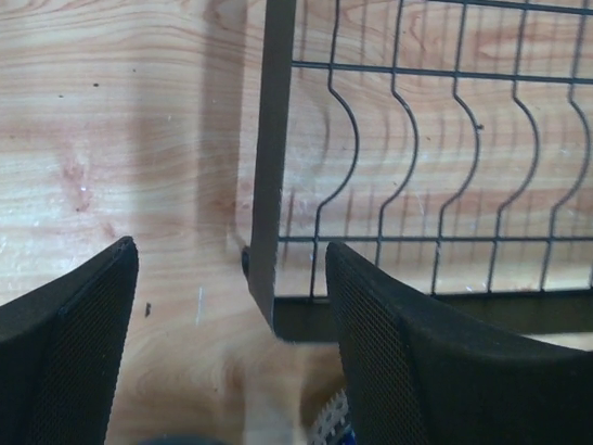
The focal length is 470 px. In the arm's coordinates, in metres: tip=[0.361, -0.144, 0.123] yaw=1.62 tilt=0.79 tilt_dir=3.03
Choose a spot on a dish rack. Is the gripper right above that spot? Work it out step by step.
Dish rack: pixel (472, 135)
Spot straight below the gripper: (200, 202)
Error right in the image ≈ 0.161 m
Error up in the image ≈ 0.040 m
Image right, in the arm's axes = (cos(yaw), sin(yaw)) = (cos(1.62), sin(1.62)) = (-0.049, 0.999)
Image up, in the arm's axes = (-sin(yaw), cos(yaw)) = (-0.999, -0.049)
Move = error right * image right + error up * image up = 0.161 * (-0.049, 0.999) + 0.040 * (-0.999, -0.049) = (-0.048, 0.159) m
New position = tip + move = (0.361, -0.144) + (-0.048, 0.159) = (0.313, 0.015) m
Distance to move = sqrt((-0.048)^2 + 0.159^2) = 0.166 m
Lined up (within 0.02 m)? 0.166 >= 0.02, so no
